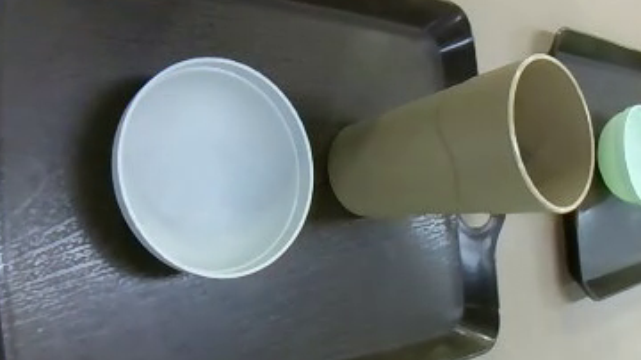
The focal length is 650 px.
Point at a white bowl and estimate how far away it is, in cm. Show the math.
Position in the image: (212, 164)
Edges: (211, 57), (211, 277)
Apparent span = 277 - 57 = 220 px
Actual span: about 12.7 cm
Distance = focal length * actual span / apparent span = 650 * 12.7 / 220 = 37.5 cm
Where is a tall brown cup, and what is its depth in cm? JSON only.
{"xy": [460, 143], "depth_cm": 36.1}
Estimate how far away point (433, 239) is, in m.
0.57
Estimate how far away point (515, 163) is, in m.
0.34
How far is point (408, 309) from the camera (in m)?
0.53
